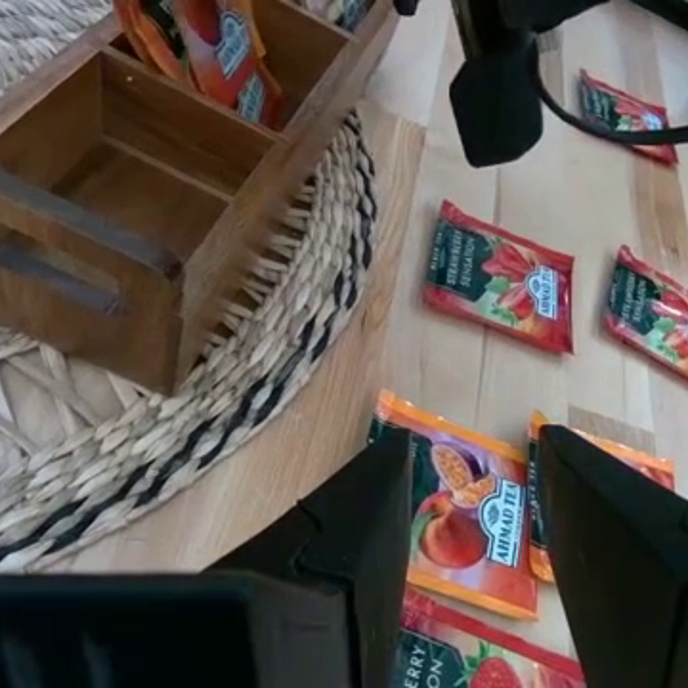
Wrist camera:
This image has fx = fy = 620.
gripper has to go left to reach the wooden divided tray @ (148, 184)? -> Yes
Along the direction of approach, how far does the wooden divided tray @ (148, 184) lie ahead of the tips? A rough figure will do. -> About 14 centimetres.
